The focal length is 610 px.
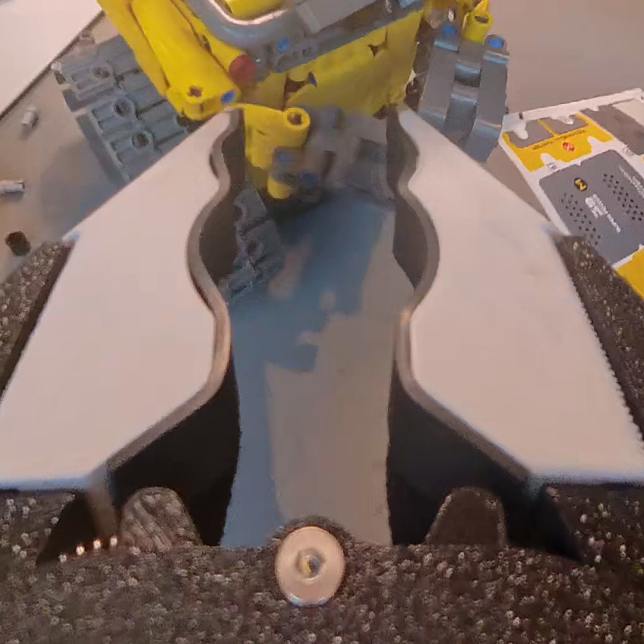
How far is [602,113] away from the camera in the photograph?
0.912 feet

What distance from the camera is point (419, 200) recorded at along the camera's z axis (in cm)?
10.1

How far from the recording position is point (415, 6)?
6.33 inches

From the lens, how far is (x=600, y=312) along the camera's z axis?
0.276ft

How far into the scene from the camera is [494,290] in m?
0.087
